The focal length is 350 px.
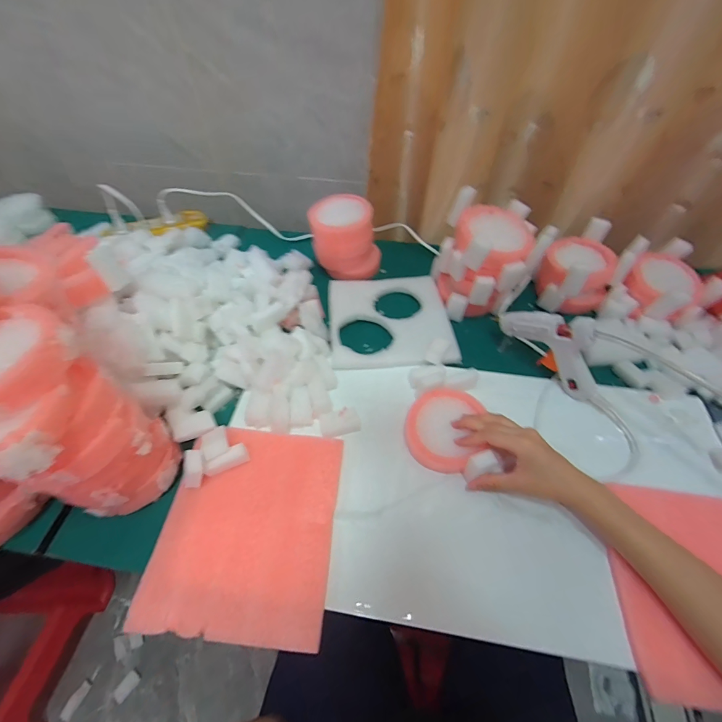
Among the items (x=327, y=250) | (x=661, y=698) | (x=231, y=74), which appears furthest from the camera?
(x=231, y=74)

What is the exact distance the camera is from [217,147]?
714mm

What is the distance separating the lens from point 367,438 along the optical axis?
428 mm

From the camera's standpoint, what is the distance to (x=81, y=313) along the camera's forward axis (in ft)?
1.42

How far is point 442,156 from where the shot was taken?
0.56m

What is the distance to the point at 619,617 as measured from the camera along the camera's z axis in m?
0.32

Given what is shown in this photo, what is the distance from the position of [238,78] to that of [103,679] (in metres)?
1.36

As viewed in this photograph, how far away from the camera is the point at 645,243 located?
0.52 m

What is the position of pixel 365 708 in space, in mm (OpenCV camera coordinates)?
(5, 469, 472)

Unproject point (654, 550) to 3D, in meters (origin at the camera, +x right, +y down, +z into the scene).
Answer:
(0.264, 0.170, 0.313)

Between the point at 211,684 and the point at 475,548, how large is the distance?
88.7 cm

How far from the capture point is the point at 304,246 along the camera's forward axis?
27.03 inches

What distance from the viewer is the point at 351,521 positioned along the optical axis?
373 mm

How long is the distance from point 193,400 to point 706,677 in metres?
0.55

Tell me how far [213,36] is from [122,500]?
72.4 centimetres

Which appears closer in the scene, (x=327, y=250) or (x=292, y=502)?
(x=292, y=502)

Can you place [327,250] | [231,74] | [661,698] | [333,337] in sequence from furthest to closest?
[231,74]
[327,250]
[333,337]
[661,698]

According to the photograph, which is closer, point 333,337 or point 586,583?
point 586,583

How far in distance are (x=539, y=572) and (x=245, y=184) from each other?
84.4 cm

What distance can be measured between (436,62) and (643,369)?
20.67 inches

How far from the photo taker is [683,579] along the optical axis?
11.81 inches

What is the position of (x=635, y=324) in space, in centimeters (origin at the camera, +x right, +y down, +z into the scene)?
(41.0, -5.5, 52.1)

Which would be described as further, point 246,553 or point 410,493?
point 410,493
